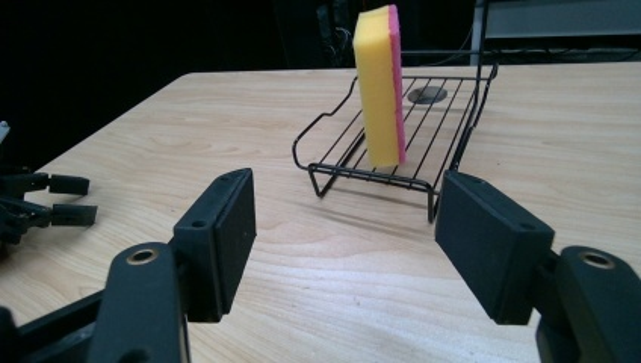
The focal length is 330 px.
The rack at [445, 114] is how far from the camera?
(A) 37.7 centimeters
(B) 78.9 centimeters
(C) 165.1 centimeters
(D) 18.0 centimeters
A
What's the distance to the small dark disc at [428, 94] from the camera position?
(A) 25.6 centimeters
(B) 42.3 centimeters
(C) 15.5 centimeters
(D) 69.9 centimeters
B
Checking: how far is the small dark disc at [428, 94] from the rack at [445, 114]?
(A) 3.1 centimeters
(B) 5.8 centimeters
B
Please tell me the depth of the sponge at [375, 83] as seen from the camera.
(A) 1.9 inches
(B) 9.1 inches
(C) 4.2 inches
B
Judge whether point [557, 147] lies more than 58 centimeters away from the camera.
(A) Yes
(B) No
B
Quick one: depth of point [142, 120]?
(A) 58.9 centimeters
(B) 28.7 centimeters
A
